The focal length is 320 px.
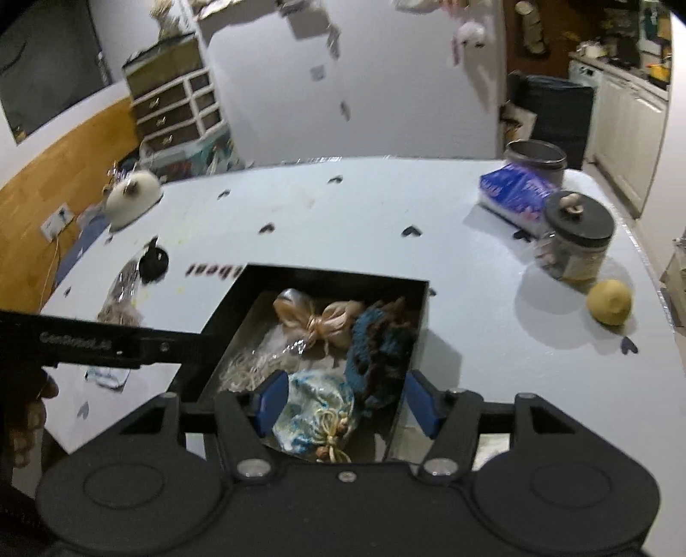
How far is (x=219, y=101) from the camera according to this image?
112.2 cm

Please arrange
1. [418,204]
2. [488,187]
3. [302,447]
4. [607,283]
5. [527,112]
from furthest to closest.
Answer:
1. [527,112]
2. [418,204]
3. [488,187]
4. [607,283]
5. [302,447]

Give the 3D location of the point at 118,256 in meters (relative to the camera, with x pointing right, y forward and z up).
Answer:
(-0.510, 0.568, 0.089)

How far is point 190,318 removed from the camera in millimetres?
395

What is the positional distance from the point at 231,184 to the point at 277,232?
0.278m

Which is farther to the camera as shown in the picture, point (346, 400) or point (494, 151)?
point (494, 151)

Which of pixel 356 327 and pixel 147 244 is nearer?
pixel 356 327

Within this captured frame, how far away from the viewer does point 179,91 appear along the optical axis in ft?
2.995

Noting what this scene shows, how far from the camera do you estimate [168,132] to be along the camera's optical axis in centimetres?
104.6

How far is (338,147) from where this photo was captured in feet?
3.980

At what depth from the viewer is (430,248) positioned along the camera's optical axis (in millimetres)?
404

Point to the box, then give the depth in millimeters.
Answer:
(335, 274), 307 millimeters

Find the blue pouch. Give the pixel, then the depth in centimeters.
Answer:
(315, 409), 23.2 centimeters

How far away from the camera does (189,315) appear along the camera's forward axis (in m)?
0.401

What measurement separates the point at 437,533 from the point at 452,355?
10.56 inches

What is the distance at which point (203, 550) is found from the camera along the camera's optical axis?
0.035 metres

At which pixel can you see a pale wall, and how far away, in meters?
(386, 86), 0.978 meters

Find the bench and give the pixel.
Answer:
(343, 214)

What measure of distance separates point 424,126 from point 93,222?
1.362 meters

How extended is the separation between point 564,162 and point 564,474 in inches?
21.59

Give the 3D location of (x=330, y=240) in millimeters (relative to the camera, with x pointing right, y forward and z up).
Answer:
(-26, 453, 81)
